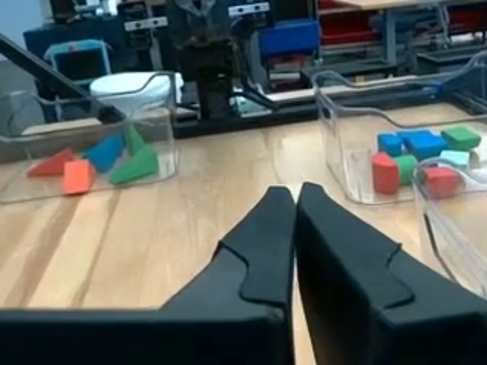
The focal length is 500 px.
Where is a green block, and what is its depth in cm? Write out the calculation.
Pixel: (140, 167)
Edges: (110, 174), (156, 157)
Apparent size = sqrt((156 - 110)**2 + (174 - 157)**2) = 49 px
Actual size ~ 6.0 cm
Depth = focal length * actual size / apparent size = 500 * 6.0 / 49 = 61.2 cm
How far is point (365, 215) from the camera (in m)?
0.484
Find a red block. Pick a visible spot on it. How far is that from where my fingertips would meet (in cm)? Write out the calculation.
Where the fingertips would meet: at (297, 203), depth ~ 10.9 cm
Red block: at (385, 164), depth ~ 50.8 cm
Ahead = object depth - fingertip depth = 50.8 - 10.9 = 39.9 cm
Right of the fingertips ~ 12.9 cm
Down from the fingertips ~ 2.8 cm
Distance = sqrt(ahead**2 + right**2 + down**2) = sqrt(39.9**2 + 12.9**2 + 2.8**2) = 42.0 cm
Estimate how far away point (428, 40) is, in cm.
348.9
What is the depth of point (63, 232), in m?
0.519
